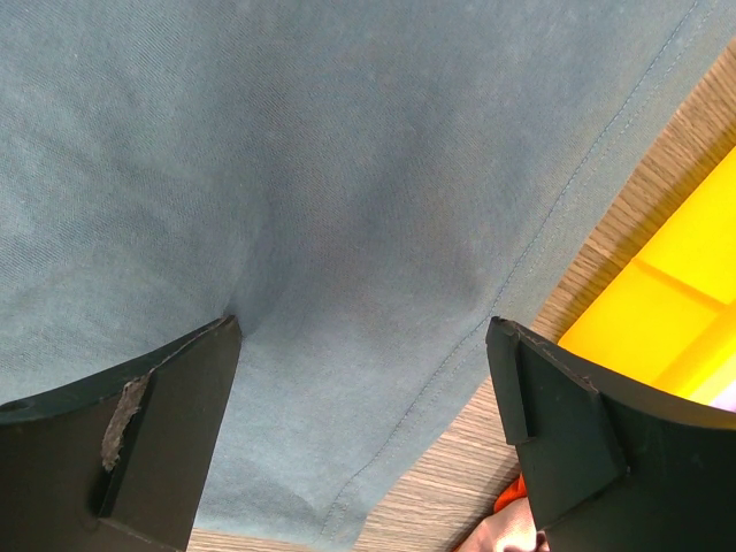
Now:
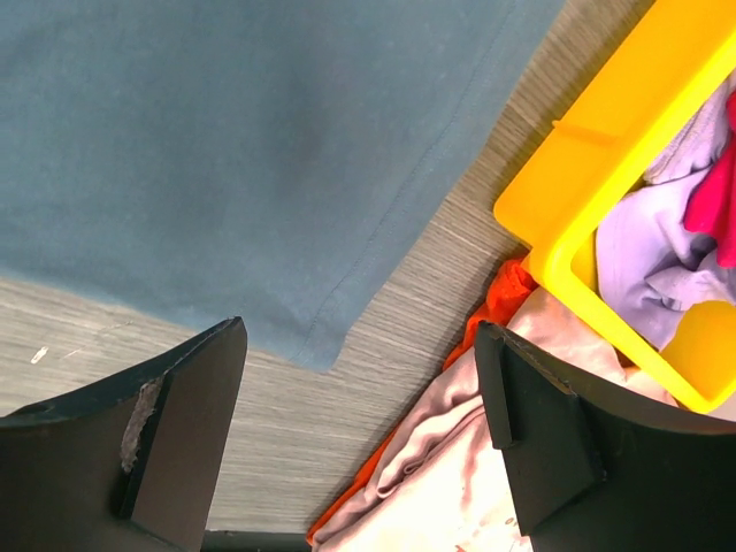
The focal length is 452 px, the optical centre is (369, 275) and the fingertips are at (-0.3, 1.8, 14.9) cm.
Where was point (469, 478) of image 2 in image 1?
out of view
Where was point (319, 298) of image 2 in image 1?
[337, 485]
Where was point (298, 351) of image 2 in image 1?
[314, 540]
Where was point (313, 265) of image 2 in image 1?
[330, 456]
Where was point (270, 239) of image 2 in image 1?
[283, 438]
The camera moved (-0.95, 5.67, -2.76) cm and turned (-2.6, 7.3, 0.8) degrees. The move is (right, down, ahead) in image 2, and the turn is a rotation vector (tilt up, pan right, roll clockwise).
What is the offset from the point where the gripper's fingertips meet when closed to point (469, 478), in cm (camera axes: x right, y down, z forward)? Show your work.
In image 1: out of view, so can't triangulate
Depth ≈ 27.8 cm
Right of the camera = (x - centre x) · depth / focal length = (469 - 369) · 27.8 / 452 = 6.2 cm
Down from the camera = (y - centre y) · depth / focal length = (478 - 275) · 27.8 / 452 = 12.5 cm
Offset = (right, down, depth) - fingertips = (6.2, 12.5, 27.8) - (-0.3, 1.8, 14.9) = (6.5, 10.7, 12.9) cm
Would the fingertips close on that exact spot? no
